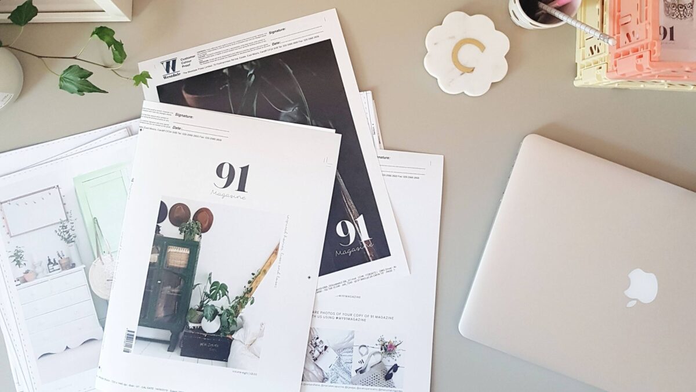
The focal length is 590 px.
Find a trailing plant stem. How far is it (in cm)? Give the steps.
Location: (63, 58)
Edge pixels: (3, 47), (119, 68)
Size in pixels = √((119 − 3)² + (68 − 47)²) = 118 px
Physical size ≈ 12.9 cm
Depth = focal length × physical size ÷ size in pixels = 590 × 12.9 ÷ 118 = 64.5 cm
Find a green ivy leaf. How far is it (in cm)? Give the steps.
Location: (77, 81)
Edge pixels: (60, 75), (107, 92)
Size in pixels = √((107 − 60)² + (92 − 75)²) = 50 px
Physical size ≈ 5.1 cm
Depth = focal length × physical size ÷ size in pixels = 590 × 5.1 ÷ 50 = 60.2 cm
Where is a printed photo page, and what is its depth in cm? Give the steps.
Location: (300, 97)
Edge pixels: (231, 37), (406, 273)
Size in pixels = √((406 − 231)² + (273 − 37)²) = 294 px
Physical size ≈ 32.8 cm
Depth = focal length × physical size ÷ size in pixels = 590 × 32.8 ÷ 294 = 65.8 cm
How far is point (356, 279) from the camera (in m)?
0.661
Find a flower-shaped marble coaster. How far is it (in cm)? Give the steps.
Location: (466, 54)
Edge pixels: (427, 35), (507, 72)
Size in pixels = √((507 − 427)² + (72 − 35)²) = 88 px
Physical size ≈ 9.8 cm
Depth = focal length × physical size ÷ size in pixels = 590 × 9.8 ÷ 88 = 65.7 cm
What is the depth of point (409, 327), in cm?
66.3
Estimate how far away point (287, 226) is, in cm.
65.6
